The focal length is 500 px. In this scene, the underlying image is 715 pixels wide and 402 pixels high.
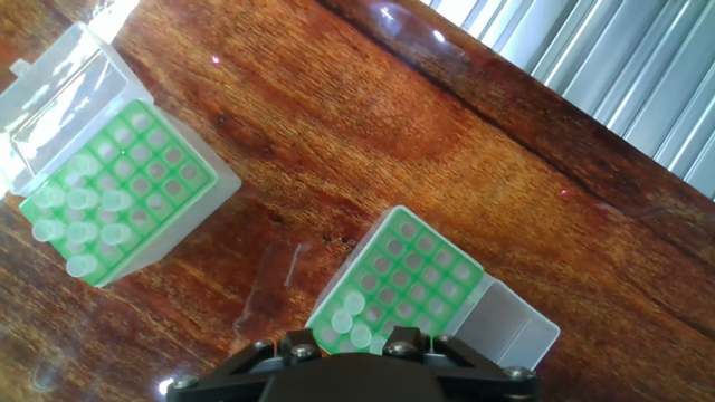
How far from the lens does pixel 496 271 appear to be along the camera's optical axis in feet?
1.73

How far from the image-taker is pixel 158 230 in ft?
1.26

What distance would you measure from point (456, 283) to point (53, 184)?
0.31 meters

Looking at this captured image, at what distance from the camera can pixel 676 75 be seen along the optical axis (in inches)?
21.18

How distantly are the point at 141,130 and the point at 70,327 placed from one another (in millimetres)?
256

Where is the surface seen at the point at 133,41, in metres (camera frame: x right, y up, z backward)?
(-0.230, 0.157, -0.513)

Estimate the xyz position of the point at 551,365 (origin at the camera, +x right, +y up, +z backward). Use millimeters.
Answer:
(197, -175, -525)

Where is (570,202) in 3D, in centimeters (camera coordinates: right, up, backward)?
(21.9, -0.6, -52.9)

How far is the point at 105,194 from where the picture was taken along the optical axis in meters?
0.37

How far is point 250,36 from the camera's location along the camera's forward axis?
0.52m

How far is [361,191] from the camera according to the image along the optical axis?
0.52 m

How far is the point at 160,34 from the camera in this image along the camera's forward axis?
514mm

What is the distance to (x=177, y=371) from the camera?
512mm

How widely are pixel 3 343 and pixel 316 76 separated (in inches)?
16.33

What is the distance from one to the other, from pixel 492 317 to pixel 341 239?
167 millimetres

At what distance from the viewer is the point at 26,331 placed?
0.51 metres

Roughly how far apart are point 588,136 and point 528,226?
11.3 cm

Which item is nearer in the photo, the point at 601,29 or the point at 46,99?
the point at 46,99

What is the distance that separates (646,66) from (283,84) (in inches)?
15.08
